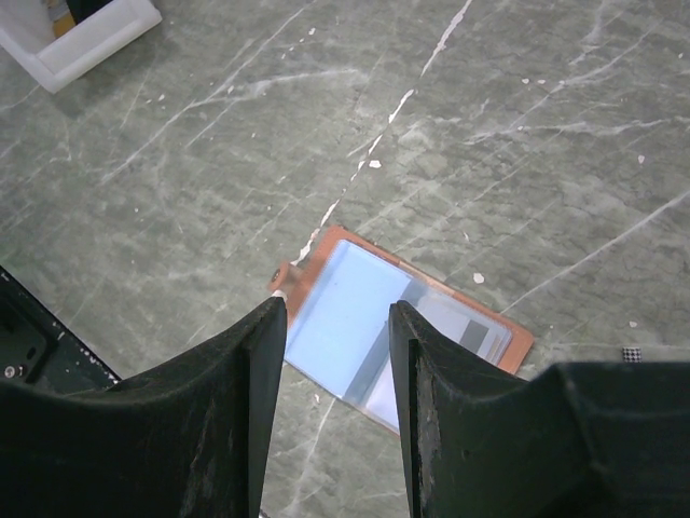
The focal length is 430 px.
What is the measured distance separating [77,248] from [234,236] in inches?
6.03

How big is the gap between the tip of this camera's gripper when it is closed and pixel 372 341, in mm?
143

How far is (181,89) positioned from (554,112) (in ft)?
0.993

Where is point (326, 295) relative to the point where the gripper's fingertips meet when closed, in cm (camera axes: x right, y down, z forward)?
(-1.6, 1.1, 15.1)

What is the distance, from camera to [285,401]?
308 millimetres

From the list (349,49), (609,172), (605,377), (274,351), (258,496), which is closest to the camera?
(605,377)

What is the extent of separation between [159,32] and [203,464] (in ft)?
1.366

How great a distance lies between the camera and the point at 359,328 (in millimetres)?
289

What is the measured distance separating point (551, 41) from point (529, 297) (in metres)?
0.183

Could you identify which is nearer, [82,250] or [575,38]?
[575,38]

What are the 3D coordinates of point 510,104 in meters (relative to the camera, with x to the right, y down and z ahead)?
(0.112, -0.108, 0.300)

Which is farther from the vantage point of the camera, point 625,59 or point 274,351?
point 625,59

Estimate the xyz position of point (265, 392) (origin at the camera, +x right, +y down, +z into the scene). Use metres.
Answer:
(-0.026, 0.041, 0.126)

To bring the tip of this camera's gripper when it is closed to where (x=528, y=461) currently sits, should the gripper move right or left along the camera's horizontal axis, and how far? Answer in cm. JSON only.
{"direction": "right", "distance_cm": 2.2}

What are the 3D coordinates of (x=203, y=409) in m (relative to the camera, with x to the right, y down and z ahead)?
(-0.027, 0.028, 0.076)

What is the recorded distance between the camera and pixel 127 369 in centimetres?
34.2

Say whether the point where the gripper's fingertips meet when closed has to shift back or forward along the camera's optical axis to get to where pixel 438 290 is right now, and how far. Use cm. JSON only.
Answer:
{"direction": "forward", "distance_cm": 13.4}

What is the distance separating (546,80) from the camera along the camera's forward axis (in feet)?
0.974

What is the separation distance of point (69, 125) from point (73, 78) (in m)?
0.045

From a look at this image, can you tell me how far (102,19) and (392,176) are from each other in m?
0.271

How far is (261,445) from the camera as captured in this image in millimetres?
120

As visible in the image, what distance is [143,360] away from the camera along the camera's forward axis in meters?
0.339

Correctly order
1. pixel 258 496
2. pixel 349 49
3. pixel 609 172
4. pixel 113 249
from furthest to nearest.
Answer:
pixel 113 249 > pixel 349 49 > pixel 609 172 > pixel 258 496

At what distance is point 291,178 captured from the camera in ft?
1.086

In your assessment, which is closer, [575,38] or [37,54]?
[575,38]

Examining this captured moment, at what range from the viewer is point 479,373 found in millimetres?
80

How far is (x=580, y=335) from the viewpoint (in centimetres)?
27.0
